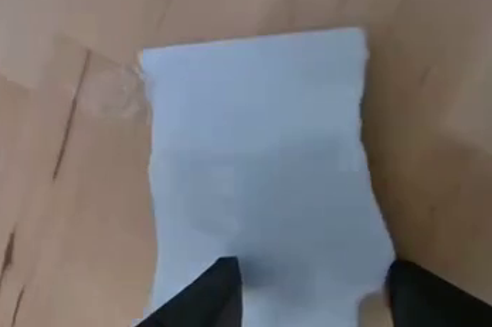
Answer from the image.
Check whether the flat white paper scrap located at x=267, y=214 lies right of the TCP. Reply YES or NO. NO.
